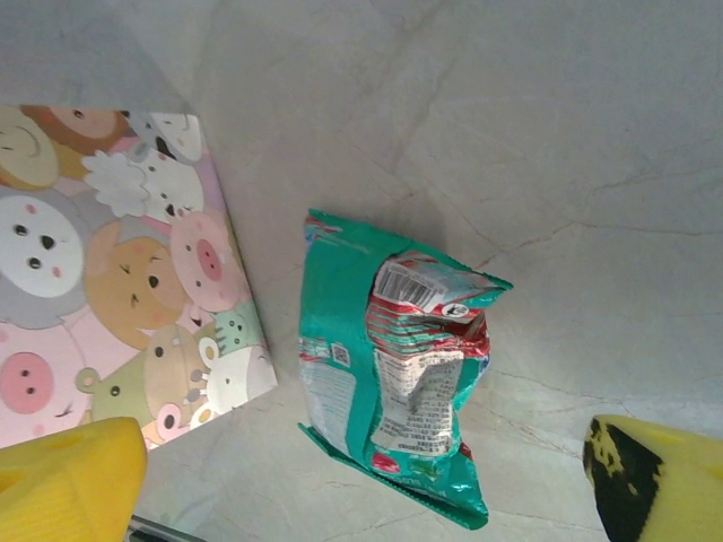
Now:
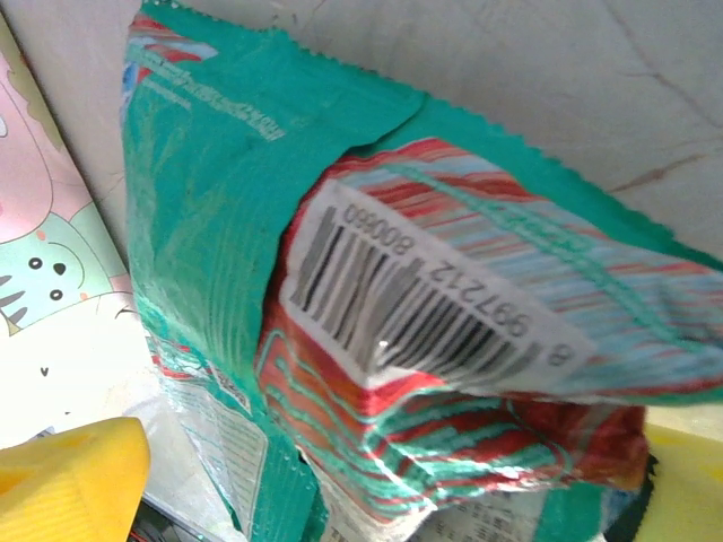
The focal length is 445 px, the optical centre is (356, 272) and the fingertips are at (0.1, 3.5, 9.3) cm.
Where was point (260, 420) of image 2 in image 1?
[354, 364]
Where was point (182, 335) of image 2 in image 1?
[323, 332]
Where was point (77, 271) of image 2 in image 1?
[245, 331]
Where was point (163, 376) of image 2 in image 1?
[305, 363]
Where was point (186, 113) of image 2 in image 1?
[337, 247]
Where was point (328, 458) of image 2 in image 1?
[387, 337]
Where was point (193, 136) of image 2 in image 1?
[339, 254]
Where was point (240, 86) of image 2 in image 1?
[353, 239]
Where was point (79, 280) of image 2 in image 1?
[246, 335]
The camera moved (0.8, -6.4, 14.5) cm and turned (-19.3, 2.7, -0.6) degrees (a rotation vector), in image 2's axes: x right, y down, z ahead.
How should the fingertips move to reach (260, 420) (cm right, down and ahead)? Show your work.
Same point in image 1: (354, 364)
Lens distortion: small
Without the rotation = (354, 364) rotated by (19.3, -2.7, 0.6) degrees = (333, 212)
Shift in y = 212 − 420 = -208 px
Pixels from centre = 212 − 272 = -60 px
Depth = (focal length × move down − pixels from centre × move ahead) ÷ shift = (445 × (-6.4) − (-60) × 14.5) ÷ (-208) = (-2848 − (-870)) ÷ (-208) = -1978 ÷ (-208) = 9.5 cm
Right of the camera = (x − centre x) × depth ÷ focal length = (260 − 356) × 9.5 ÷ 445 = -2.0 cm
Down from the camera = (y − centre y) × depth ÷ focal length = (420 − 272) × 9.5 ÷ 445 = 3.2 cm
Offset = (right, down, depth) − fingertips = (-2.0, 3.2, 9.5) − (0.1, 3.5, 9.3) = (-2.1, -0.3, 0.2) cm
Is that point where the fingertips would close? maybe
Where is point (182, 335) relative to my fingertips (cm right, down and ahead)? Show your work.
Same point in image 1: (323, 332)
Lens distortion: small
Without the rotation = (323, 332) rotated by (19.3, -2.7, 0.6) degrees = (301, 180)
Shift in y = 180 − 335 = -155 px
Pixels from centre = 180 − 272 = -92 px
Depth = (focal length × move down − pixels from centre × move ahead) ÷ shift = (445 × (-6.4) − (-92) × 14.5) ÷ (-155) = (-2848 − (-1334)) ÷ (-155) = -1514 ÷ (-155) = 9.8 cm
Right of the camera = (x − centre x) × depth ÷ focal length = (182 − 356) × 9.8 ÷ 445 = -3.8 cm
Down from the camera = (y − centre y) × depth ÷ focal length = (335 − 272) × 9.8 ÷ 445 = 1.4 cm
Offset = (right, down, depth) − fingertips = (-3.8, 1.4, 9.8) − (0.1, 3.5, 9.3) = (-3.9, -2.1, 0.5) cm
Is that point where the fingertips would close? maybe
